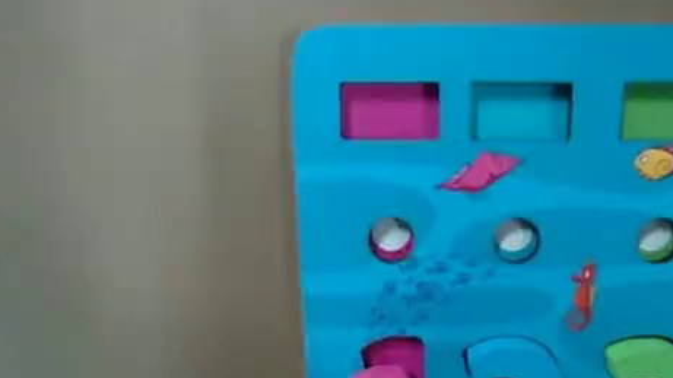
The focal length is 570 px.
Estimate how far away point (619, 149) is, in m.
0.152
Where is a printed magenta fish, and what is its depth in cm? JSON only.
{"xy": [478, 175], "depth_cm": 15.4}
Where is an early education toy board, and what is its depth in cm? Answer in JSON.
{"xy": [608, 234], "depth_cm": 15.7}
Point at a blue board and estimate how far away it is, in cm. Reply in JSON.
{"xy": [526, 99], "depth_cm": 15.2}
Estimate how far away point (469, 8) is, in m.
0.146
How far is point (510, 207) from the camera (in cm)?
15.6
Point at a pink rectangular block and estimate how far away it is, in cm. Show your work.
Pixel: (396, 110)
Edge pixels: (342, 111), (438, 111)
Apparent size = 438 - 342 = 96 px
Physical size ~ 2.6 cm
Distance = focal length * physical size / apparent size = 570 * 2.6 / 96 = 15.4 cm
